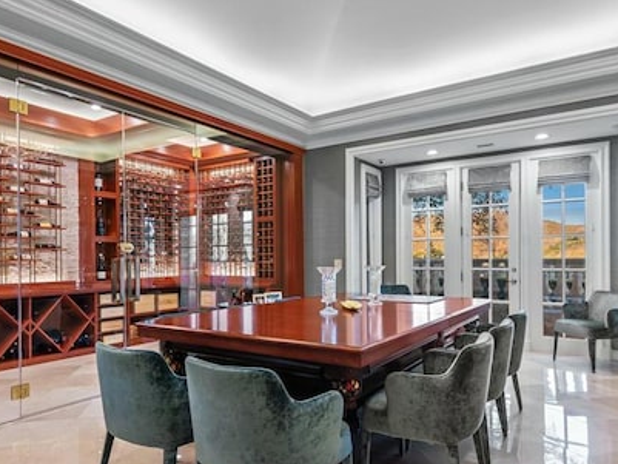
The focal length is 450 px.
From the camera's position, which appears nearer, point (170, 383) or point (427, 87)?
point (170, 383)

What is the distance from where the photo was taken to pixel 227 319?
241 centimetres

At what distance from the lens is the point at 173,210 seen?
19.8 ft

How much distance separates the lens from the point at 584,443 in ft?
8.40

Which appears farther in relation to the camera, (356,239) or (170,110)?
(356,239)

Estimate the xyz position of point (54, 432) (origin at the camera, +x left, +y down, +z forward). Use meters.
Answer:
(1.70, 1.34, 2.91)

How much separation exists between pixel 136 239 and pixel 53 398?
7.98 feet

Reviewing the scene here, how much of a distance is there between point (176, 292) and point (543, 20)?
16.7 ft

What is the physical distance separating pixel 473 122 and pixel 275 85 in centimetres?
215

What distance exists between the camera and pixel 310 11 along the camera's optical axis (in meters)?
3.91

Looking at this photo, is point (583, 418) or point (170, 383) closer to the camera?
point (170, 383)

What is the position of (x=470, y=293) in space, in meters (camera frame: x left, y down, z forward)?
(-2.09, 0.81, 5.72)

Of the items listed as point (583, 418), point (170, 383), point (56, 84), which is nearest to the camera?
point (170, 383)

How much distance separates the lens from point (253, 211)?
19.8ft

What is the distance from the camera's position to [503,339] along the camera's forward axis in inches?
89.6

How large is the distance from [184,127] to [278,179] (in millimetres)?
1631

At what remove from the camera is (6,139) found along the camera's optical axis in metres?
5.19

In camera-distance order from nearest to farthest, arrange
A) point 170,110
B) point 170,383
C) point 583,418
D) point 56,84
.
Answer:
point 170,383 < point 583,418 < point 56,84 < point 170,110

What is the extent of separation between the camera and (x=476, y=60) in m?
4.40

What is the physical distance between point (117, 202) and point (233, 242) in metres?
1.56

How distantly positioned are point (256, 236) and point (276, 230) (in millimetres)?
305

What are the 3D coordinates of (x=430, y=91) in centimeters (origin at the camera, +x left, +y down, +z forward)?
(-121, -138, 456)

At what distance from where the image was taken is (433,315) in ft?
8.22
